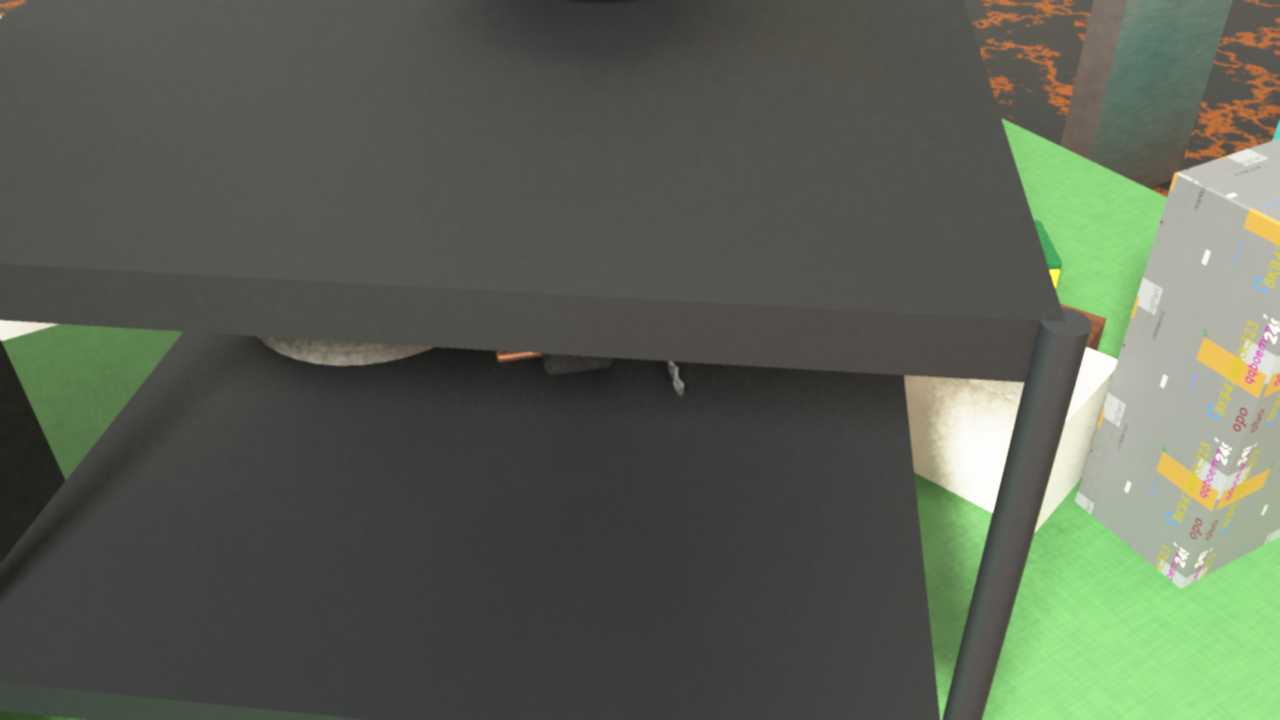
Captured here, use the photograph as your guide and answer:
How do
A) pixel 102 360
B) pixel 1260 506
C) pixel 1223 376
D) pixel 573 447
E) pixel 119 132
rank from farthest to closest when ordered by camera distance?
pixel 102 360 → pixel 1260 506 → pixel 1223 376 → pixel 573 447 → pixel 119 132

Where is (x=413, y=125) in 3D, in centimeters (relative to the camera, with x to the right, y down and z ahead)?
(-5.5, -5.7, 26.7)

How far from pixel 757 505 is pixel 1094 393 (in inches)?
10.17

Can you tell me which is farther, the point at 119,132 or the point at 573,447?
the point at 573,447

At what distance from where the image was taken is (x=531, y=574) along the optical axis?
0.341 m

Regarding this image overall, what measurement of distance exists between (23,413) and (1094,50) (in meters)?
1.911

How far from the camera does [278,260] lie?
0.218 m

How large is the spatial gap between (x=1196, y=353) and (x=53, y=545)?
1.508 feet

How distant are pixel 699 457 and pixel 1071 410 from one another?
23.5 centimetres

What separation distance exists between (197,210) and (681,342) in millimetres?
110

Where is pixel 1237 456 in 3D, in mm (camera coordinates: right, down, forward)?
(264, 43, 482)

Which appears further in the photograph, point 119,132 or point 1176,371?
point 1176,371

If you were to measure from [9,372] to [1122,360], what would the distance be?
0.517 metres

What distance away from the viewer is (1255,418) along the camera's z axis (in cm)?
47.0

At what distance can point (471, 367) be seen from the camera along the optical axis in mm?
427

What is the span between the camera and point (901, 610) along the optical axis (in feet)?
1.073

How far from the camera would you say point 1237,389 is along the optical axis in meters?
0.470

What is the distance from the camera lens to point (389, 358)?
0.431 metres

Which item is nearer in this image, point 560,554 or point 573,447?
point 560,554

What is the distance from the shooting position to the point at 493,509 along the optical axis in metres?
0.365

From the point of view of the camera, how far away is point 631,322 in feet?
0.683

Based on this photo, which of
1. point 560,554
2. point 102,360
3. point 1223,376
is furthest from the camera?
point 102,360

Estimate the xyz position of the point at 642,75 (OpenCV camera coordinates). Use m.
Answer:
(0.001, -0.075, 0.289)
